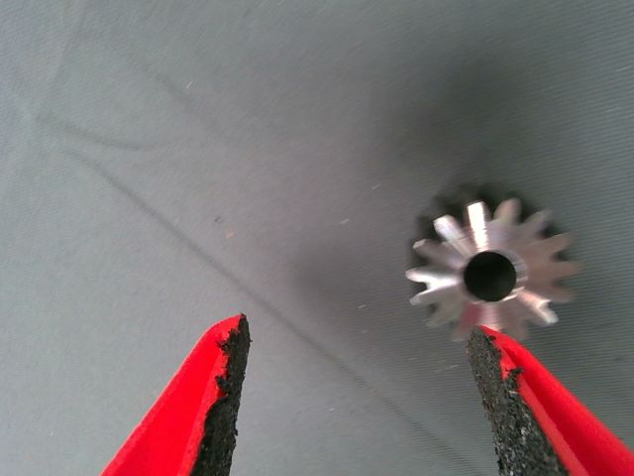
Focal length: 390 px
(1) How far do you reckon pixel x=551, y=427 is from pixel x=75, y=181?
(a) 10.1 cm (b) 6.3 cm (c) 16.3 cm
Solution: c
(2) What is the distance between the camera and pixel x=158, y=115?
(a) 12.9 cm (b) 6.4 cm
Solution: a
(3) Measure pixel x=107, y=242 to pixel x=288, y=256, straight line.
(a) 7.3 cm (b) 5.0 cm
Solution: a
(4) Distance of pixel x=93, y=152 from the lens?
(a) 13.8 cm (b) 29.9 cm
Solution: a
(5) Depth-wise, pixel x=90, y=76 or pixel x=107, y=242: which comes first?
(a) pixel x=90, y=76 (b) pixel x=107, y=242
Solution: a
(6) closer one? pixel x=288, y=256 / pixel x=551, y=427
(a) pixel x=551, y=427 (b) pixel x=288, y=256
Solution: a
